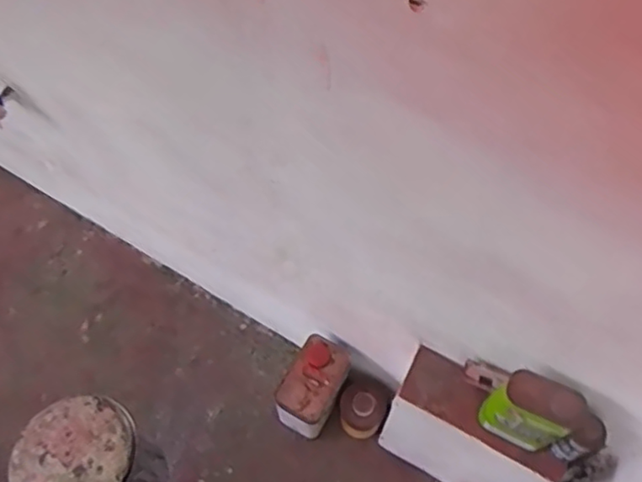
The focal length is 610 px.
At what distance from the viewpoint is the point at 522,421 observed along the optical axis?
3.047ft

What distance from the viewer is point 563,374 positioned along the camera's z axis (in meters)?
0.953

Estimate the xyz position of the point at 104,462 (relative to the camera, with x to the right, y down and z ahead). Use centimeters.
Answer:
(-13.9, 14.2, 39.1)

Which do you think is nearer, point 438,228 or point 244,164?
point 438,228

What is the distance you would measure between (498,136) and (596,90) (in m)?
0.117

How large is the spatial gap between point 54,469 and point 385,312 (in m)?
0.824

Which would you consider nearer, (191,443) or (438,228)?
(438,228)

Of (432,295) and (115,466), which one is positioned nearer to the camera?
(115,466)

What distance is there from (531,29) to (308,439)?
47.33 inches

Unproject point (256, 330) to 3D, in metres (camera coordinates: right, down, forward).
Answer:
(-0.174, 0.239, 1.630)

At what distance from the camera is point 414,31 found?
1.869 ft

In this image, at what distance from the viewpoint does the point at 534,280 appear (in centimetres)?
82.4

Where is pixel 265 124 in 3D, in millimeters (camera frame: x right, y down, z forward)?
(-77, -160, 838)

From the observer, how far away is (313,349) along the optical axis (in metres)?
1.326

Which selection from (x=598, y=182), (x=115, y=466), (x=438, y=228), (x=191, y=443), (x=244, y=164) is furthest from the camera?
(x=191, y=443)

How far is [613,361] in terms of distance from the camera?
2.875 feet

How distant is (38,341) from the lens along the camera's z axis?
1.745m

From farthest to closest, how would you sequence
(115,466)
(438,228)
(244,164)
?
(244,164) → (438,228) → (115,466)

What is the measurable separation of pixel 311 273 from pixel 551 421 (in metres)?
0.514

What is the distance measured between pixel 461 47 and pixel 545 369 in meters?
0.603

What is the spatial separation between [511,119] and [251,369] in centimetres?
115.6

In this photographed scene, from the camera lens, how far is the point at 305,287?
4.163 ft

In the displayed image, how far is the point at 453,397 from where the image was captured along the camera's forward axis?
3.556 feet
